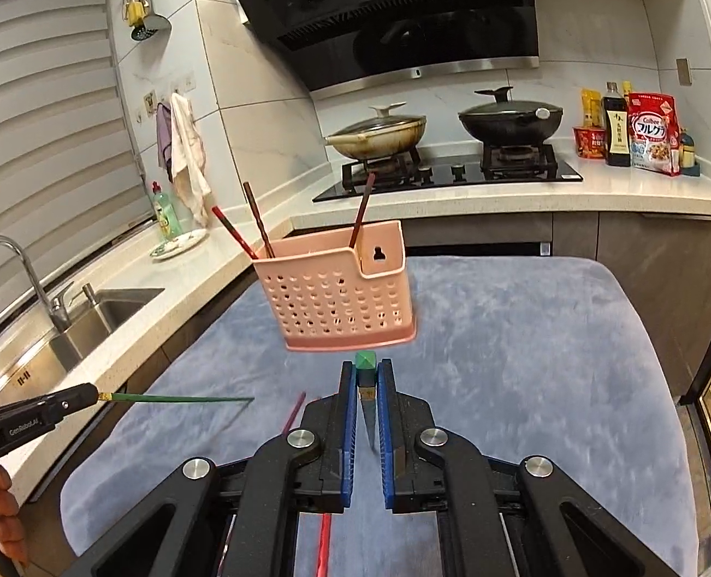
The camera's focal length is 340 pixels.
Find the depth of the spot at pixel [353, 196]. [inches]
Close to 36.4 inches.

I need to know: is the spot at pixel [561, 420] over 20 inches from the camera? Reply YES or NO.
NO

Would you say the spot at pixel [503, 249] or the spot at pixel [106, 250] is farther from the camera?
Probably the spot at pixel [106, 250].

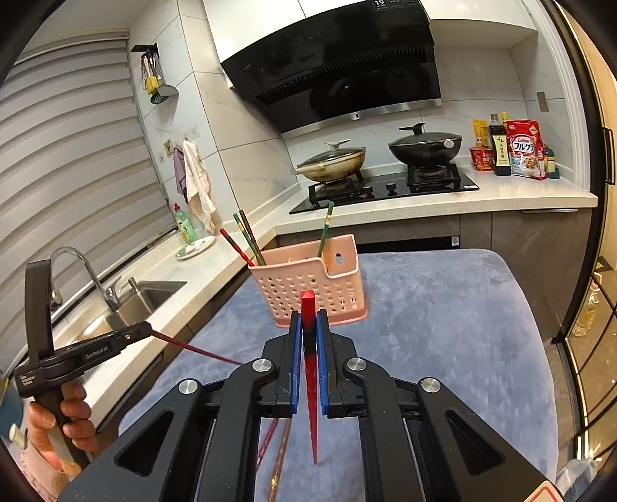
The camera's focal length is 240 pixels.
Find the depth of the spot at pixel [151, 368]. [inches]
Close to 16.7 inches.

I need to know: is the spot at pixel [393, 249] over 40 inches from the camera? Reply YES or NO.
NO

Would you say the spot at pixel [292, 264] or the spot at pixel [292, 451] is farther from the camera?
Probably the spot at pixel [292, 264].

